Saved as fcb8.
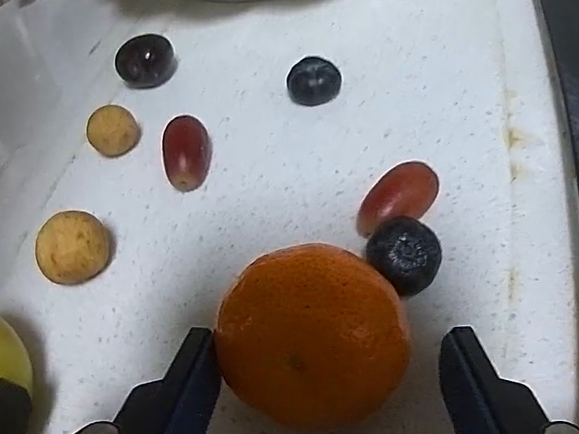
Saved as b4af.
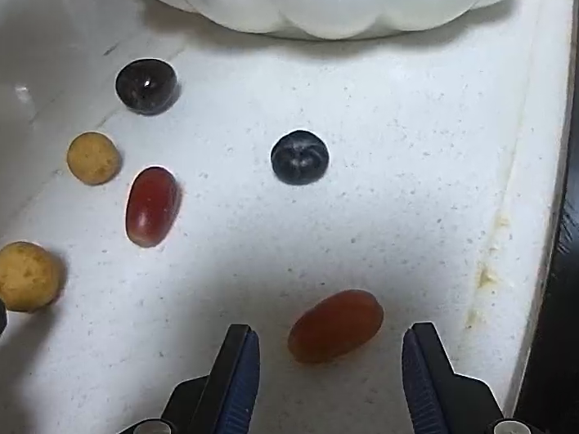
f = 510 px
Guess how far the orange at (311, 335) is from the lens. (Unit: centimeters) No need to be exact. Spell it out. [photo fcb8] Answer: Ten centimetres
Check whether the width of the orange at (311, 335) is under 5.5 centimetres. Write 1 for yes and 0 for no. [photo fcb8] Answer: 1
